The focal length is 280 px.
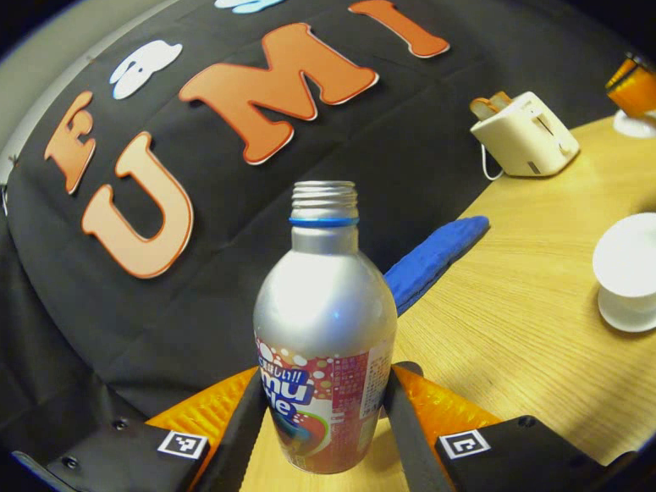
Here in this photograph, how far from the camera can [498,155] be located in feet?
1.548

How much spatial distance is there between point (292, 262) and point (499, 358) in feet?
0.720

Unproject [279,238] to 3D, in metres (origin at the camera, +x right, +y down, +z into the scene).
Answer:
(-0.093, -0.017, 0.518)

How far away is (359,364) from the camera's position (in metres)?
0.092

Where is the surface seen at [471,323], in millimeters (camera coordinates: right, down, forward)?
(166, 98, 270)

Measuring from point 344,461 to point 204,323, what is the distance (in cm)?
49.8

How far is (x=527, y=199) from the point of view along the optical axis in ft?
1.283

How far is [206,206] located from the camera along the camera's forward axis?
1.624 ft

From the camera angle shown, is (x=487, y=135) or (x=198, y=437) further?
(x=487, y=135)

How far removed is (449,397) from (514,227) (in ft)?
1.259

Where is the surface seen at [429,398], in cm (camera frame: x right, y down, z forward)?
(4.5, 7.5, 9.5)

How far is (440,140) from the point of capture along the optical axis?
0.538m

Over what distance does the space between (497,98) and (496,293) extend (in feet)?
1.686

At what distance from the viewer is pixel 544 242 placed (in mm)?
275

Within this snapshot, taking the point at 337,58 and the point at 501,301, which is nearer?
the point at 501,301

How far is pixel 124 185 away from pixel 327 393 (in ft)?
2.073

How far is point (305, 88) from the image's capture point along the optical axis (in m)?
0.488

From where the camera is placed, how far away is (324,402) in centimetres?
9.2

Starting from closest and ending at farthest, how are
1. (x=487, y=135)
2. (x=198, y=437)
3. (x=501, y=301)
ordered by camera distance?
(x=198, y=437) < (x=501, y=301) < (x=487, y=135)

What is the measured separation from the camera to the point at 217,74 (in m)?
0.463

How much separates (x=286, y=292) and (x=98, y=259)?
0.651 meters

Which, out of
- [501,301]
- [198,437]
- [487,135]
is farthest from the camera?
[487,135]

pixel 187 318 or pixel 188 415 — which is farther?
pixel 187 318
